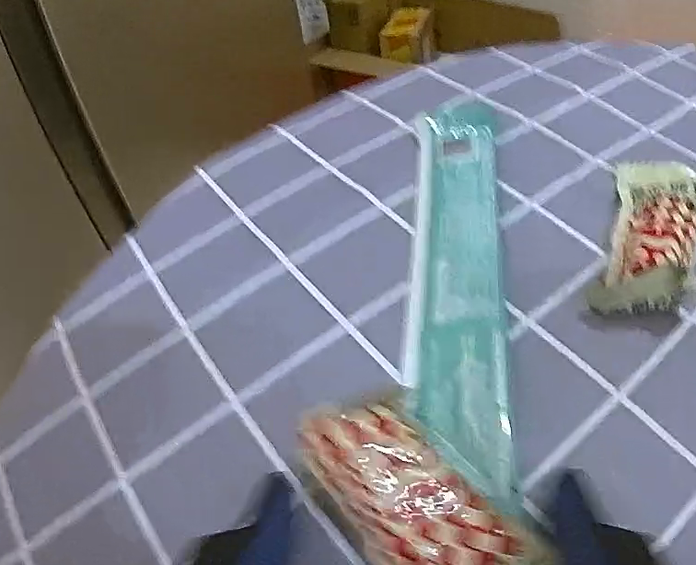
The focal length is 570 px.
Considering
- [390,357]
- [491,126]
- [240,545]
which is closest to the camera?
[240,545]

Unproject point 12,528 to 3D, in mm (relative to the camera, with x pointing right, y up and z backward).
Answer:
(-100, -67, -133)

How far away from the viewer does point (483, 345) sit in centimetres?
14.7

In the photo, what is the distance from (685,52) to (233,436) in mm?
290

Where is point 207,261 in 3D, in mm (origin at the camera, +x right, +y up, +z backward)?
(-48, 8, -191)

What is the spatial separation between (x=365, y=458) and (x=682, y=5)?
106.6 centimetres

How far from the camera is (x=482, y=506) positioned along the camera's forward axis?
10.9 centimetres

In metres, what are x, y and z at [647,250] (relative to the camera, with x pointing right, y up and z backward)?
(0.087, 0.011, -0.151)

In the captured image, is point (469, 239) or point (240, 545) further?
point (469, 239)

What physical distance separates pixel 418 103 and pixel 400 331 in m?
0.124

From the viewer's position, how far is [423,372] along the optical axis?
0.147 meters

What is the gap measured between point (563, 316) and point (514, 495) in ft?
0.185

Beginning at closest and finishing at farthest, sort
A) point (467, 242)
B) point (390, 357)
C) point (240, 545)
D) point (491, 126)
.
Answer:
point (240, 545) < point (390, 357) < point (467, 242) < point (491, 126)

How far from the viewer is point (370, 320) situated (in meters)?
0.162

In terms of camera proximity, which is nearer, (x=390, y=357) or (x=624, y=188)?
(x=390, y=357)

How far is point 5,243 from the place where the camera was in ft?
2.180

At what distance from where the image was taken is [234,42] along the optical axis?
86.6 cm

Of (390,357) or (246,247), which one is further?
(246,247)

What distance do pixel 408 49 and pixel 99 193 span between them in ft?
2.142

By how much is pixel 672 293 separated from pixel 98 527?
0.559ft

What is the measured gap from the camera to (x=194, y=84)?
83.5 cm

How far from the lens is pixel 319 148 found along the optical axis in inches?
8.85

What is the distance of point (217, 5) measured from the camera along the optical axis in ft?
2.625
